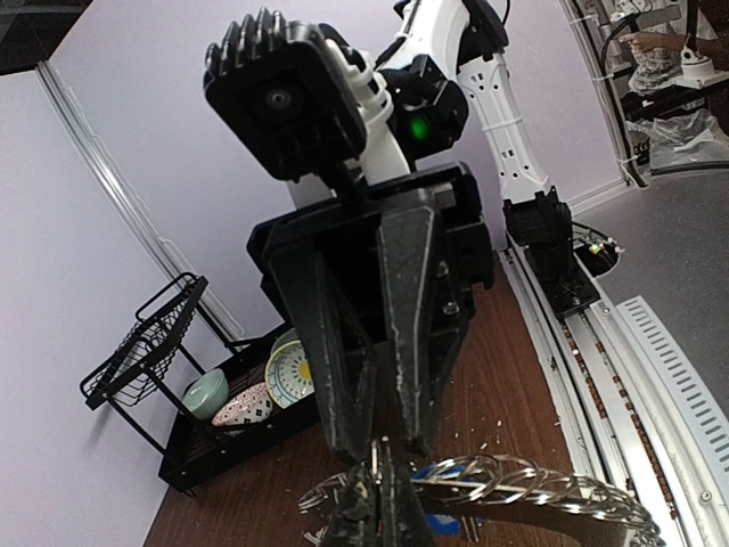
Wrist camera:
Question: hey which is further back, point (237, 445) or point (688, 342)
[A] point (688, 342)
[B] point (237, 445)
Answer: [B]

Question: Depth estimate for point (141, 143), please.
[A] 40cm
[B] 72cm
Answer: [B]

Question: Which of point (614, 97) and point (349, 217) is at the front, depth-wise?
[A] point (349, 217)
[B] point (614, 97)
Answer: [A]

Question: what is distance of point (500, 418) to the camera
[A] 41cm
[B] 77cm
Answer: [A]

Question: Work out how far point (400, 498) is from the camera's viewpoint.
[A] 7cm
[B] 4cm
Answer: [A]

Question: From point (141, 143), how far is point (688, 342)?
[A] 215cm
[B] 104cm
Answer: [B]

